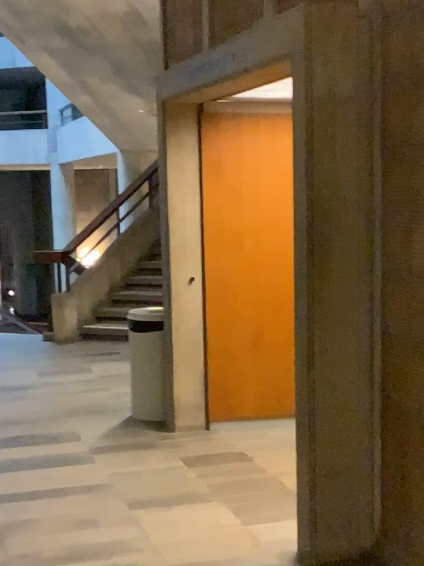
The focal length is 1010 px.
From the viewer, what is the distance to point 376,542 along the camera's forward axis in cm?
417

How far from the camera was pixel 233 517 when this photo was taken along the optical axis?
4.79 meters

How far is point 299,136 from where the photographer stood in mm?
4098

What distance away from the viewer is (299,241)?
4.13 meters

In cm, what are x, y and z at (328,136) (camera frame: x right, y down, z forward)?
(46, -58, 403)

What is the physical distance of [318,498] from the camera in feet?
13.6

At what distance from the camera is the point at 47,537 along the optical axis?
14.9ft

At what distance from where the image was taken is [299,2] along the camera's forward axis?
4.62m

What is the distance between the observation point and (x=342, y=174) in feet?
13.2

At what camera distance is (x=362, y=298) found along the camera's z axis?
409 cm
